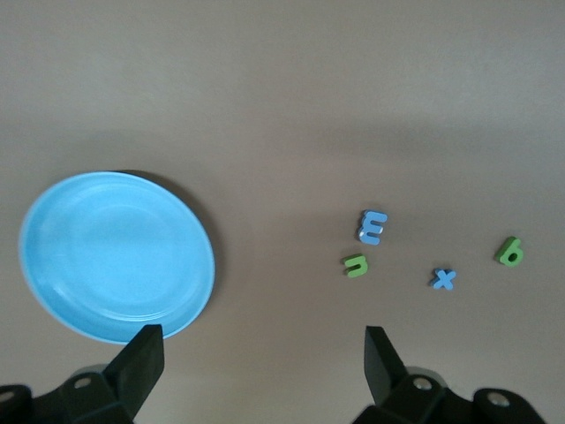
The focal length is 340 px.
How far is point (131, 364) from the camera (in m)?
0.12
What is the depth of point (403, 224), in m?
0.38
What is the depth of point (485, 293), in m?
0.41
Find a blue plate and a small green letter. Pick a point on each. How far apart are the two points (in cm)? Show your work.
Blue plate: at (116, 255), depth ≈ 37.7 cm
Small green letter: at (508, 255), depth ≈ 39.0 cm
Difference across the image ≈ 44.4 cm
Depth difference = 39.0 − 37.7 = 1.3 cm
Straight-line distance = √(difference across the image² + depth difference²) = √(44.4² + 1.3²) = 44.4 cm
